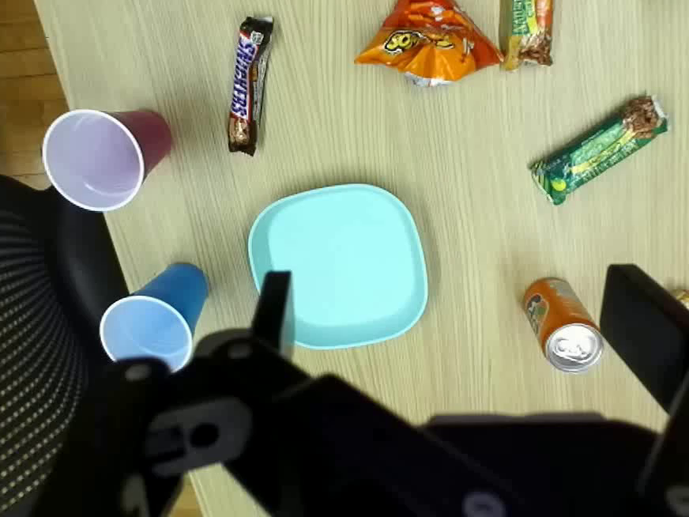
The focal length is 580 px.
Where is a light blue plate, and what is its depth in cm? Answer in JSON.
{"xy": [333, 233], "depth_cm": 64.1}
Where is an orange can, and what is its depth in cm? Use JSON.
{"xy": [572, 344], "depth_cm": 54.3}
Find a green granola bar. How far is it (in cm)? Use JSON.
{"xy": [631, 128], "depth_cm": 55.4}
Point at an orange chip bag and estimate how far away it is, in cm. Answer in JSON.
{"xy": [431, 43], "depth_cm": 52.1}
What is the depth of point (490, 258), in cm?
63.4
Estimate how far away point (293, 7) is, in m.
0.567
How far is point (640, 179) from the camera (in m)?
0.590
